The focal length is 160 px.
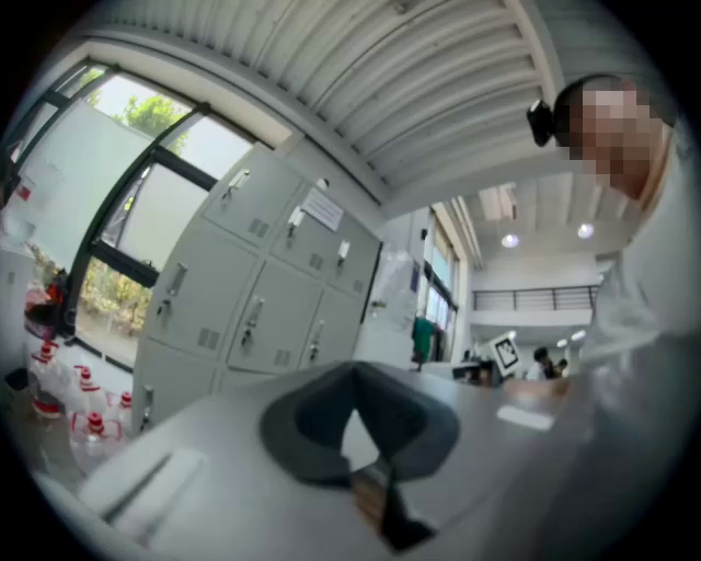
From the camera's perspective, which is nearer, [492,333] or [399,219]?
[399,219]

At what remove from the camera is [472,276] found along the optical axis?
573.1 centimetres

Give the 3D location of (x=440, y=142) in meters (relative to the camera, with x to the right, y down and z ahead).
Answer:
(0.819, -1.285, 1.158)

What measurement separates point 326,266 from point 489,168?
5.111ft

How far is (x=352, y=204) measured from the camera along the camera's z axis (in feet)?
5.203

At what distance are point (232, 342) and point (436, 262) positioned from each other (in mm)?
4380

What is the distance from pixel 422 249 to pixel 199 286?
109.89 inches

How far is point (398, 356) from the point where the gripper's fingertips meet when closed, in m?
1.102

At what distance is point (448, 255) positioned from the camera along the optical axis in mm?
4916

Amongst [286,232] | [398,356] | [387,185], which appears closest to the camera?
[286,232]

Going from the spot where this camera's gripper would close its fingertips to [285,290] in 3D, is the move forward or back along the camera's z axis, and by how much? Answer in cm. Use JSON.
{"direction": "forward", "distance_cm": 54.6}

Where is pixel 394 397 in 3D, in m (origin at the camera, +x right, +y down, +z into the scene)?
(0.020, 0.056, 0.068)

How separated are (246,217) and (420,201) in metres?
1.650

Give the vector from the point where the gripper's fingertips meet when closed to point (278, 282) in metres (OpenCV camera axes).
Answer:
(-0.310, -0.049, 0.531)

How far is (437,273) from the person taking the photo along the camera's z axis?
3.890 metres

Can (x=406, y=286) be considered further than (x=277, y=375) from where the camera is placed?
Yes

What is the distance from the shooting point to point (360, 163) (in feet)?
5.038

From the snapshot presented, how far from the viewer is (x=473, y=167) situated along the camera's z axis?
1.092m

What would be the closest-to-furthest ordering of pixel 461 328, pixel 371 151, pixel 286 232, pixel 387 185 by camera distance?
1. pixel 286 232
2. pixel 371 151
3. pixel 387 185
4. pixel 461 328

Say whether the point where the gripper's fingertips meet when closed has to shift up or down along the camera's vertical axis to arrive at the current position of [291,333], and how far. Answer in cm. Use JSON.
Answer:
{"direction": "down", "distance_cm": 17.1}

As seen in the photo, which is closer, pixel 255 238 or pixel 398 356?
pixel 255 238

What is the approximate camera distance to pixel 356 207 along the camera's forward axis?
1622 mm

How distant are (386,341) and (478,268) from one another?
672.6 centimetres

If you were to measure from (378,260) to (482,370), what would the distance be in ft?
3.063

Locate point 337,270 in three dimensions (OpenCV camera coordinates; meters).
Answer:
(-0.076, -0.056, 0.847)

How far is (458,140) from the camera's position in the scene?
1.072 meters

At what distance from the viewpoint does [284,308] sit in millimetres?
647
